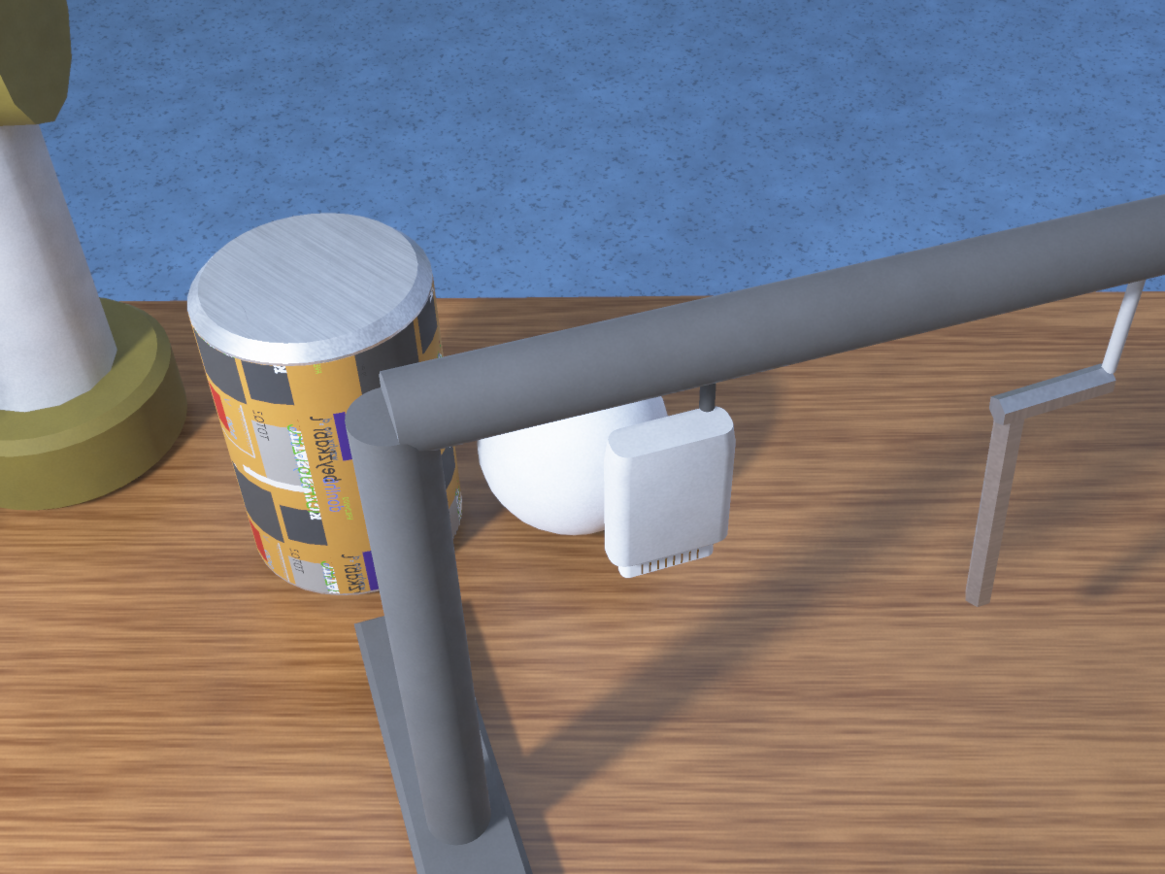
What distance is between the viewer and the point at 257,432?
396 millimetres

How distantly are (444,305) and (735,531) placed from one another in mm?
176

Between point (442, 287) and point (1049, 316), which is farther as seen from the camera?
point (442, 287)

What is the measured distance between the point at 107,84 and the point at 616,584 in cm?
194.7

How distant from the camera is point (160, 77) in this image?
213.6 cm

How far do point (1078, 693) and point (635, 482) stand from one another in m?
0.201

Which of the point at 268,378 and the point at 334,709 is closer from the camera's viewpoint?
the point at 268,378

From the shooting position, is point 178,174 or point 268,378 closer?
point 268,378

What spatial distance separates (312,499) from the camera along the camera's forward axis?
0.411 meters

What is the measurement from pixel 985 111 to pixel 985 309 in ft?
6.028

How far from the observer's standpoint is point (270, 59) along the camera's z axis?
7.119 feet

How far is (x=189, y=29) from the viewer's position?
225.8cm

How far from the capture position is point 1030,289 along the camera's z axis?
290mm

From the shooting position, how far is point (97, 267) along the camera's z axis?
1.754 meters

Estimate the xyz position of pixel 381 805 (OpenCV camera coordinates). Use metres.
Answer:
(-0.060, 0.109, 0.388)

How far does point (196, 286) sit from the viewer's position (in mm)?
394

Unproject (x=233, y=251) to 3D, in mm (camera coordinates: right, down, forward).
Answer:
(-108, -58, 407)
